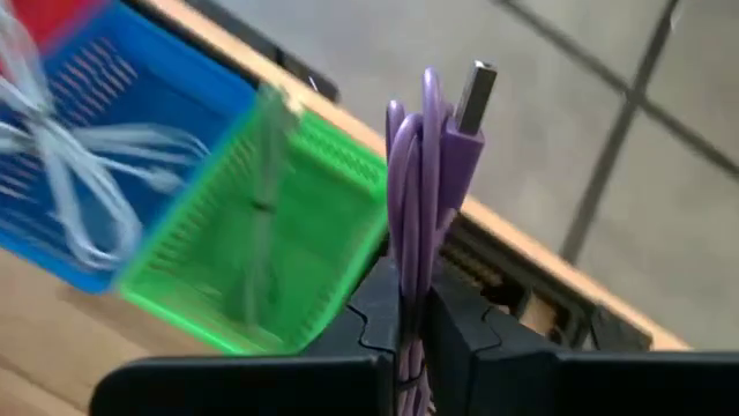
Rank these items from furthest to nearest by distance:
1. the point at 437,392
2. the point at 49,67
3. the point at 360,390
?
the point at 49,67
the point at 437,392
the point at 360,390

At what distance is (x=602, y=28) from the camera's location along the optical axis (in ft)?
5.682

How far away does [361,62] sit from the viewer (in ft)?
4.480

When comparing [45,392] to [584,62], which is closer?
[45,392]

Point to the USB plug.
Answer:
[478,80]

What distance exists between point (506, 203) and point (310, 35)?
3.090ft

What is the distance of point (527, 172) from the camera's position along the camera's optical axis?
1438mm

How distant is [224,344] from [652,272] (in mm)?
1759

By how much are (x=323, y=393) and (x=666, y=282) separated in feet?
6.213

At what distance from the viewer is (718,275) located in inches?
61.65

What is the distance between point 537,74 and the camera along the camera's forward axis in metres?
1.566

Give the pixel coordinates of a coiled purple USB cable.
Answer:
[418, 173]

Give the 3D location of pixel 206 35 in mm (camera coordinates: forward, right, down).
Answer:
(300, -139, -141)

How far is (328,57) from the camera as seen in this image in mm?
1336

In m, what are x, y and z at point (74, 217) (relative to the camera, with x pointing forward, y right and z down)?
(0.218, -0.179, 0.005)

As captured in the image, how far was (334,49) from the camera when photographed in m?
1.350

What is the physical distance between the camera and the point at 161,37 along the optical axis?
247 mm

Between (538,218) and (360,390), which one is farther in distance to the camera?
(538,218)

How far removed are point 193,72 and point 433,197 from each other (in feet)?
0.800
